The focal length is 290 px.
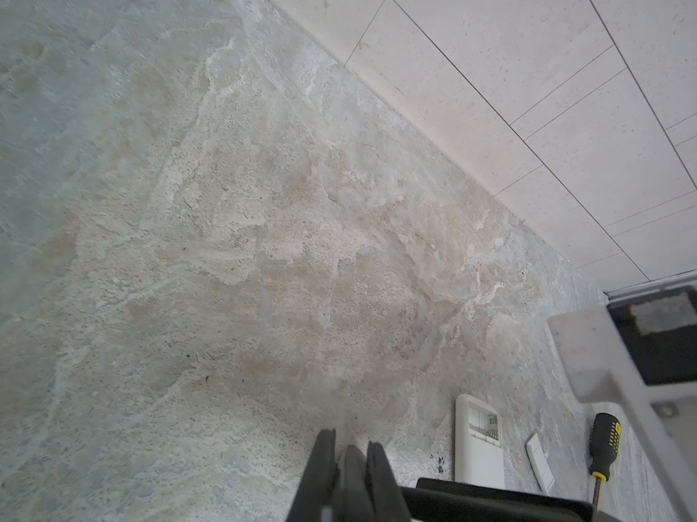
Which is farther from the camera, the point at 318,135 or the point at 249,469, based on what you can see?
the point at 318,135

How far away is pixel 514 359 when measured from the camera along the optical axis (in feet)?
1.208

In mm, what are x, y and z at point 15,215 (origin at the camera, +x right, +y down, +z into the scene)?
(-168, -22, 143)

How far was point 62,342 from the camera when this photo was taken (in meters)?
0.136

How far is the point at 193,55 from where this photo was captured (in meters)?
0.245

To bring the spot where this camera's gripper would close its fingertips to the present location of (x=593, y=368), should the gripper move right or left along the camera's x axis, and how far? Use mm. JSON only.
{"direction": "right", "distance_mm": 94}

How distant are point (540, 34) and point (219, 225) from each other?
1.362 ft

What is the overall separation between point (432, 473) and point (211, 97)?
1.115 feet

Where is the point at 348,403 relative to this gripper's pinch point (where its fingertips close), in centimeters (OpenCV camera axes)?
(0.4, 4.3, 12.2)

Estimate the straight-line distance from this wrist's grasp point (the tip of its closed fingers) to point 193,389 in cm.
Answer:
10.9

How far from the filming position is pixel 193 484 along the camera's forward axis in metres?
0.144

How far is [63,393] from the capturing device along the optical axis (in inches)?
5.08

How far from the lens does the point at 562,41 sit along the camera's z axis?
1.197 feet

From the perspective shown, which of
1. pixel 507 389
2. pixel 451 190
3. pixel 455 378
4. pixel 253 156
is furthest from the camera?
pixel 451 190

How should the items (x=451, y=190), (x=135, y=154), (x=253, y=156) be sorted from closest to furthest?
(x=135, y=154), (x=253, y=156), (x=451, y=190)

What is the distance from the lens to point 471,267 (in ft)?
1.268

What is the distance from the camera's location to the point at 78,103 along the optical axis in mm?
179

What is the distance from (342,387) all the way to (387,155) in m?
0.260

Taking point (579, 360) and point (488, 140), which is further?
point (488, 140)

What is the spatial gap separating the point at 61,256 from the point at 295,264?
0.135 m

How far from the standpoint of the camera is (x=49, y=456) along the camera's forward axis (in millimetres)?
119

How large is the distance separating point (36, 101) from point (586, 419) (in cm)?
66.6

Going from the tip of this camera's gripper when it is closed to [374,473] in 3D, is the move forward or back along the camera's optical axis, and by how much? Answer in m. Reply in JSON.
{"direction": "back", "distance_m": 0.021}

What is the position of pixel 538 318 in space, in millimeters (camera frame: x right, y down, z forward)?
(288, 83, 450)

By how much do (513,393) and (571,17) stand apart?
402 mm

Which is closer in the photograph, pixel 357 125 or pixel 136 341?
pixel 136 341

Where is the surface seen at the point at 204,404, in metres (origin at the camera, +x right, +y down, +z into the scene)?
(-0.082, 0.077, 0.160)
